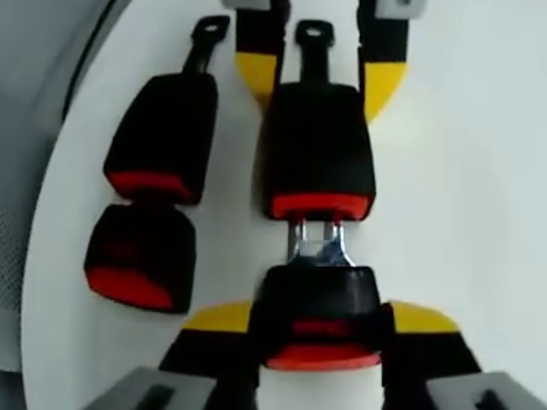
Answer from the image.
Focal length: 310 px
Input: Has the point at (455, 388) got more than 2.8 cm of space between it and the camera?
Output: Yes.
Input: In three-dimensional space, how far apart are the point at (398, 38) and the point at (392, 76) in centimeters? Number only.
Output: 2.1
Input: What's the depth of the point at (392, 76) in this frame in centimeters? Number only.
Output: 13.5
Input: Say the depth of the point at (442, 145). Answer in centimeters. Number only.
Output: 16.8
Input: Let me know the depth of the point at (398, 38). Answer in centimeters. Number only.
Output: 11.9
Input: Find the depth of the point at (486, 221). Answer in centimeters. Number only.
Output: 15.0
Input: Camera-to-point at (342, 6) range in centimeters? Number only.
Output: 21.9
